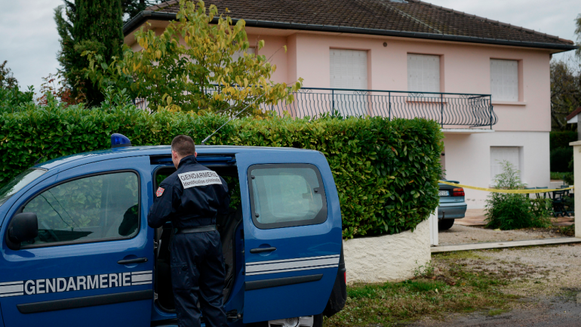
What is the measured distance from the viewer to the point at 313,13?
17.5 meters

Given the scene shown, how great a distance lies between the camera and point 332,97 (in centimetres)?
1641

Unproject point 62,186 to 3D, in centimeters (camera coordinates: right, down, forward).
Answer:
(-168, 17, 364)

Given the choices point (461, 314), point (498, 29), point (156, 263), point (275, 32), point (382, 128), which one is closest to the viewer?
point (156, 263)

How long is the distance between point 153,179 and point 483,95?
1649cm

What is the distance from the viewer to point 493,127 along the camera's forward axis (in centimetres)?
1933

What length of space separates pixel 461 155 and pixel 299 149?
52.4 feet

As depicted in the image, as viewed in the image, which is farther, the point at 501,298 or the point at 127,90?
the point at 127,90

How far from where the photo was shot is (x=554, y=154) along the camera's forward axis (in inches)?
1181

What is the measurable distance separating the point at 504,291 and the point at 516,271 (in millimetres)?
1274

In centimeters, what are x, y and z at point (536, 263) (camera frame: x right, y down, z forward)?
(409, 165, 821)

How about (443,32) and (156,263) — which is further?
(443,32)

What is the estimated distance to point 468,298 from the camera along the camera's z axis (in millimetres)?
6188

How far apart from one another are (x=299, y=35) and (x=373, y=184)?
1060 centimetres

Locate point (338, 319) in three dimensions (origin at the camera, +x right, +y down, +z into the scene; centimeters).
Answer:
(53, 170, 542)

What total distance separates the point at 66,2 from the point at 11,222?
21.5m

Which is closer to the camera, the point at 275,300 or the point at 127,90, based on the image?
the point at 275,300

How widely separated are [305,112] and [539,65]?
34.4 feet

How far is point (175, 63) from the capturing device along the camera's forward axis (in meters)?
7.91

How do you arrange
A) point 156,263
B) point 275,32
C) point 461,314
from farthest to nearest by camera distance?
point 275,32
point 461,314
point 156,263

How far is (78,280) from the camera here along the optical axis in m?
3.46

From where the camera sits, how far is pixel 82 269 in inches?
137

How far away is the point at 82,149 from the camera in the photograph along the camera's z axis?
5.42 metres
